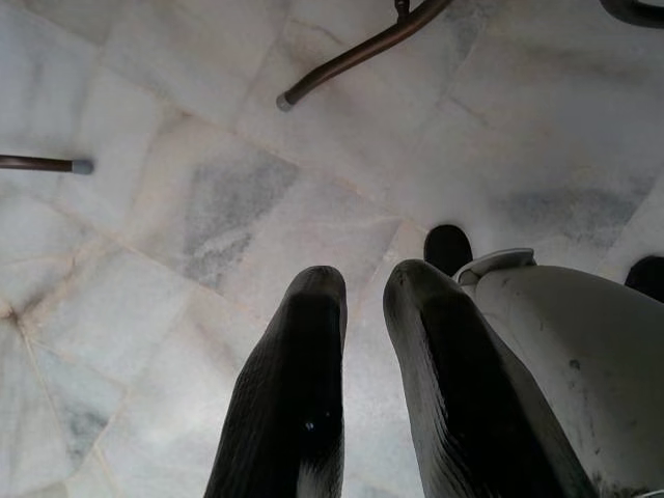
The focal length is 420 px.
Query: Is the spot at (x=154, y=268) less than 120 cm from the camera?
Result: Yes
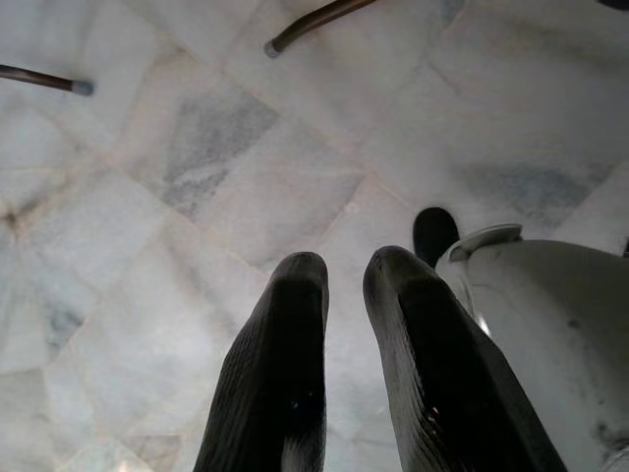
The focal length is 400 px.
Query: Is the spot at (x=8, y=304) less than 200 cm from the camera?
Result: Yes
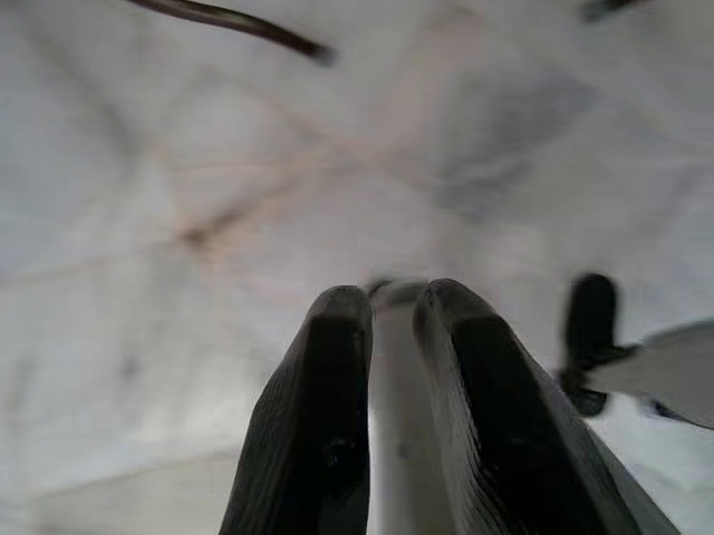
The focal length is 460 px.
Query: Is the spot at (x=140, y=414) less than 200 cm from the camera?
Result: Yes
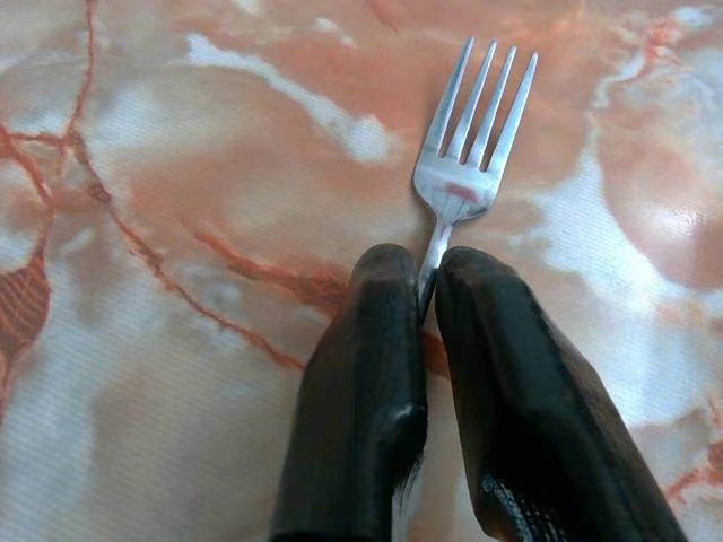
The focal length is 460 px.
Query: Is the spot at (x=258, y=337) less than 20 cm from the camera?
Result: Yes
